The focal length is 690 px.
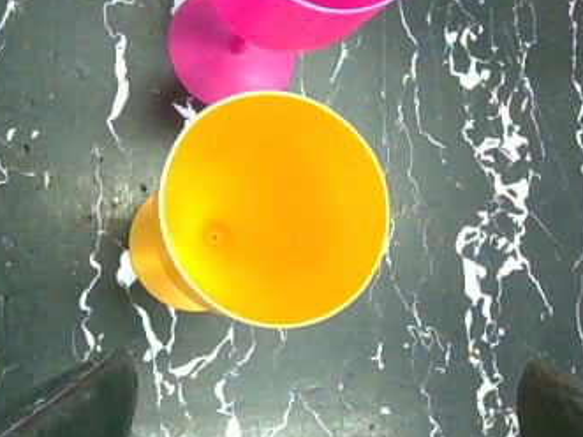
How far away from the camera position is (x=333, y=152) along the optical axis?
0.884 feet

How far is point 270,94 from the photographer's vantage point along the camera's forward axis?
0.807 ft

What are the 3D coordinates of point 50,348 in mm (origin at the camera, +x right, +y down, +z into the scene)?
(-128, 69, 368)

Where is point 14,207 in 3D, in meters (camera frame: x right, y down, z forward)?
(-0.145, -0.005, 0.371)

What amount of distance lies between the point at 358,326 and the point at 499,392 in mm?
112

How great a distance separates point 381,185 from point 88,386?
15.5 cm

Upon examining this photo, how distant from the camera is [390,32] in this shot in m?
0.450

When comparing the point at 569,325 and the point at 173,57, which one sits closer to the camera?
the point at 173,57

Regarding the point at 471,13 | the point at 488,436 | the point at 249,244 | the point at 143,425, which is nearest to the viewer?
the point at 249,244

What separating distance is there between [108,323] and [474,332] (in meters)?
0.231

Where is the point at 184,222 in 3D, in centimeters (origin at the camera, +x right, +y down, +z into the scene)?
(-5.1, 0.3, 33.8)

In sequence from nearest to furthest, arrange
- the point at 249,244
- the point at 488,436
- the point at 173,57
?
the point at 249,244 → the point at 173,57 → the point at 488,436

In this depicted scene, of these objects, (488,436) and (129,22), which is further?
(488,436)

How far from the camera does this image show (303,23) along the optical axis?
268 millimetres

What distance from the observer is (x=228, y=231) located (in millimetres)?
344

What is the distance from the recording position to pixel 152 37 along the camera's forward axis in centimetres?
40.3

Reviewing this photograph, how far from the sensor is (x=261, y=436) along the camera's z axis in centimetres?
39.7

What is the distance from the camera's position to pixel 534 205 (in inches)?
18.54

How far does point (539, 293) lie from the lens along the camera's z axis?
0.465 metres

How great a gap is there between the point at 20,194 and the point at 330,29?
196 millimetres

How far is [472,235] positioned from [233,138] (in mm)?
229

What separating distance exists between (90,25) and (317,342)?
22.0cm

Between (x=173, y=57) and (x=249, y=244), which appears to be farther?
(x=173, y=57)
